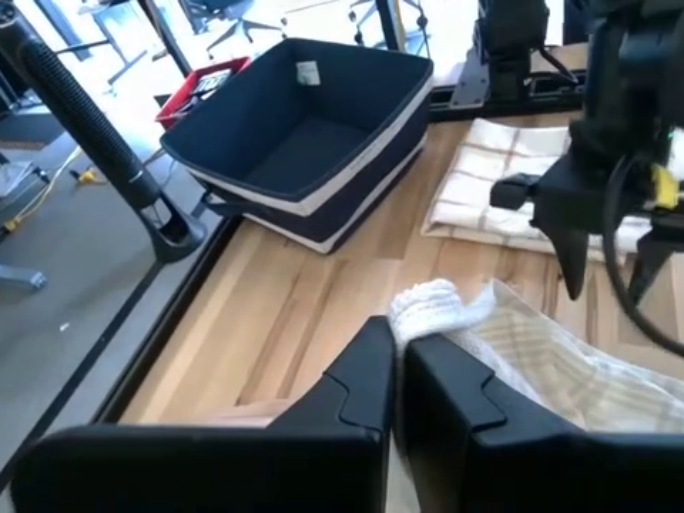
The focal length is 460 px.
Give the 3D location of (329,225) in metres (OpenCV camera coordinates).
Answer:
(-0.015, -0.038, 0.571)

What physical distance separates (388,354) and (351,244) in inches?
20.50

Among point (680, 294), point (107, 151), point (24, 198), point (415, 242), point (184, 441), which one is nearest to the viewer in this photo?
point (184, 441)

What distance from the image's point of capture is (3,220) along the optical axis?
111.76 inches

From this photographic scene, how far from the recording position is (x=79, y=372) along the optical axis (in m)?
1.735

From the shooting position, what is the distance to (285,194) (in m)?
0.510

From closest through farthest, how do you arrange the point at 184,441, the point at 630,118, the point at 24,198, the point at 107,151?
the point at 184,441, the point at 630,118, the point at 107,151, the point at 24,198

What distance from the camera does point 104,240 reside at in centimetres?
237.3

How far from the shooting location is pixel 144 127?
3.060 meters

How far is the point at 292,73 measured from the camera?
76.9 centimetres

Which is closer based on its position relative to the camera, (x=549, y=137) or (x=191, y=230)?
(x=549, y=137)

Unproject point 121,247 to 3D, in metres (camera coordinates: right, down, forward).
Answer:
(-1.099, -0.046, 2.279)

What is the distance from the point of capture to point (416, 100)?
0.589 metres

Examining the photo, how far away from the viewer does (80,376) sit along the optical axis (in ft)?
5.657

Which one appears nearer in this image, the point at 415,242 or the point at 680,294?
the point at 680,294

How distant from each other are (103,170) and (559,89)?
5.393 ft

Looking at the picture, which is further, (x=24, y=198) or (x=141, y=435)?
(x=24, y=198)

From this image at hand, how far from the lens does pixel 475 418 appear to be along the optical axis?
60 millimetres

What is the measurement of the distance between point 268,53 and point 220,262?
34.2 cm

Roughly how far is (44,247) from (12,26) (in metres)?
1.460

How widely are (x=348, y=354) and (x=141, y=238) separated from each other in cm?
241.6

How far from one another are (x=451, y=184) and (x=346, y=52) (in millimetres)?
262

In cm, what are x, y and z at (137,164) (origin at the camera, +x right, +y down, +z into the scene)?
(-81.5, -36.5, 182.3)
